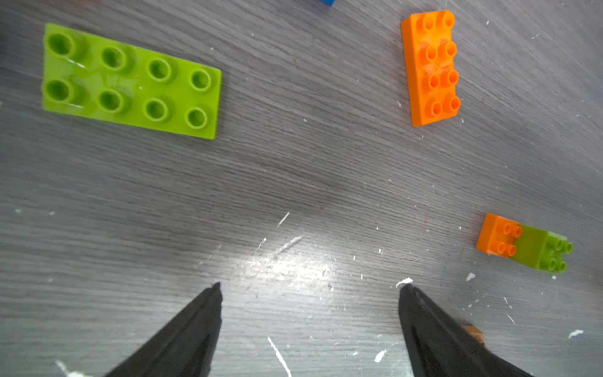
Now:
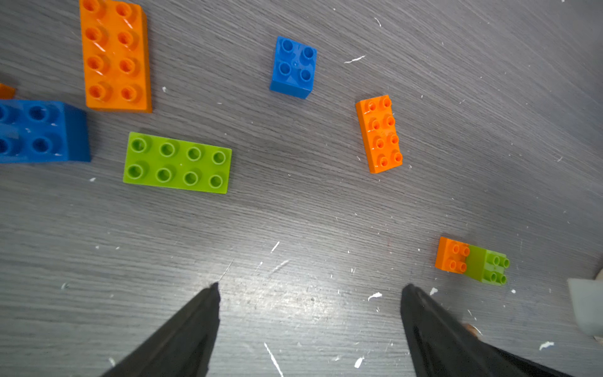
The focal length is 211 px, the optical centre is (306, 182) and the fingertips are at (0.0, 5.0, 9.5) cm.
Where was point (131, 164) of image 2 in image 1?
[51, 77]
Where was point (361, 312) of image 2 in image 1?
[387, 300]
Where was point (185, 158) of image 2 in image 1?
[145, 76]
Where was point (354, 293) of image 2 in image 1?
[380, 279]
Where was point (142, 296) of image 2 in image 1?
[97, 281]
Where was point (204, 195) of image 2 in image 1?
[182, 141]
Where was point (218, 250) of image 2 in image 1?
[205, 221]
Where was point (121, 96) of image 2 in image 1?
out of view
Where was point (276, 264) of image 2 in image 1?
[285, 241]
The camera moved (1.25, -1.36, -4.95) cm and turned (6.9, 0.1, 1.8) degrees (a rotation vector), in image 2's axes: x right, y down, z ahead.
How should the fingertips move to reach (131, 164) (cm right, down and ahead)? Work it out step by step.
Match in image 1: (51, 77)
Lens distortion: small
With the camera's turn undone = (51, 77) rotated by (-6.9, -0.1, -1.8) degrees = (60, 114)
Parallax in x = 60 - 131 = -71 px
Pixels from centre = 60 - 306 = -246 px
Depth = (focal length · move right - pixels from centre · move ahead) / parallax = (211 · 1.25 - (-246) · (-4.95)) / (-71) = (263.75 - 1217.7) / (-71) = -953.95 / (-71) = 13.4 cm
Right of the camera = (x - centre x) · depth / focal length = (131 - 306) · 13.4 / 211 = -11.1 cm
Down from the camera = (y - centre y) · depth / focal length = (164 - 182) · 13.4 / 211 = -1.1 cm
Offset = (right, down, depth) - fingertips = (-11.1, -1.1, 13.4) - (0.0, 5.0, 9.5) = (-11.1, -6.1, 3.9) cm
If I closed now, would that point be between the fingertips? no
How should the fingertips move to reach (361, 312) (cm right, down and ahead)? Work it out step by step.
Match in image 1: (387, 300)
Lens distortion: small
With the camera's turn undone = (387, 300) rotated by (-6.9, -0.1, -1.8) degrees = (397, 333)
Parallax in x = 397 - 361 = 36 px
Pixels from centre = 397 - 306 = 91 px
Depth = (focal length · move right - pixels from centre · move ahead) / parallax = (211 · 1.25 - 91 · (-4.95)) / 36 = (263.75 - (-450.45)) / 36 = 714.2 / 36 = 19.8 cm
Right of the camera ≈ 5.2 cm
Down from the camera ≈ 11.5 cm
Offset = (right, down, depth) - fingertips = (5.2, 11.5, 19.8) - (0.0, 5.0, 9.5) = (5.2, 6.5, 10.3) cm
If I closed now, would that point be between the fingertips? no
